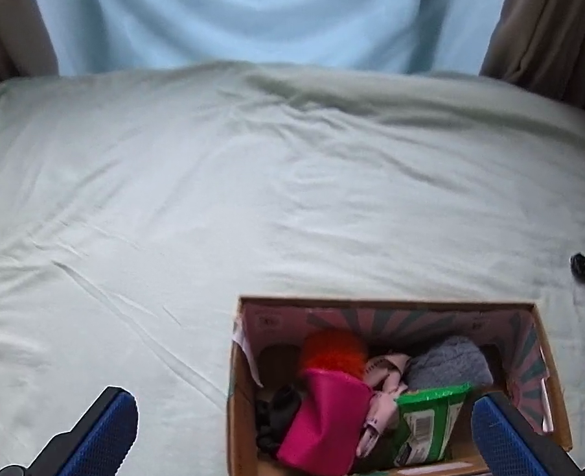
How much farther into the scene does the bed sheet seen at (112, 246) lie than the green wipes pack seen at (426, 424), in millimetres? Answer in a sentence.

Compared with the green wipes pack seen at (426, 424), the bed sheet seen at (112, 246) is farther from the lens by 188 millimetres.

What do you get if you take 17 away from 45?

Taking 17 away from 45 leaves 28.

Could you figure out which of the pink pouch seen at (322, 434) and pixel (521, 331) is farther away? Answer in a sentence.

Between the pink pouch seen at (322, 434) and pixel (521, 331), the object deeper in the scene is pixel (521, 331).

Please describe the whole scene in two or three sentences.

A pale, slightly wrinkled sheet fills most of the view, with light blue fabric hanging behind it and darker brown fabric at the upper corners. Near the bottom is an open cardboard box holding a fluffy orange item, a bright pink one, a green packet, something grey and fuzzy, and a few other soft things. The blue pads of my gripper show at the lower left and lower right.

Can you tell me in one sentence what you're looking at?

I see an open cardboard box of assorted small items sitting on a pale sheet, with my two blue-padded gripper fingers at the lower edges.

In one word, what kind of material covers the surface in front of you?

Fabric

